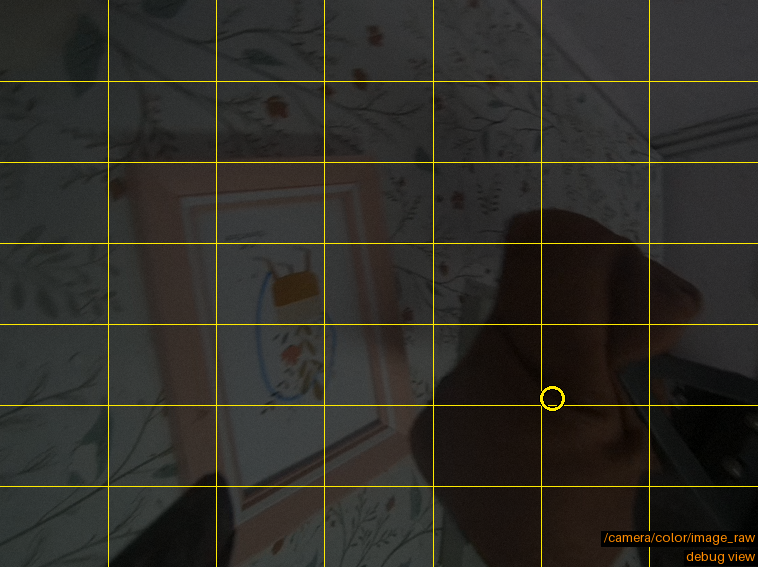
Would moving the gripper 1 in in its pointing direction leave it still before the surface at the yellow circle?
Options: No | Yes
Yes

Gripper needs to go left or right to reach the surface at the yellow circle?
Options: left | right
right

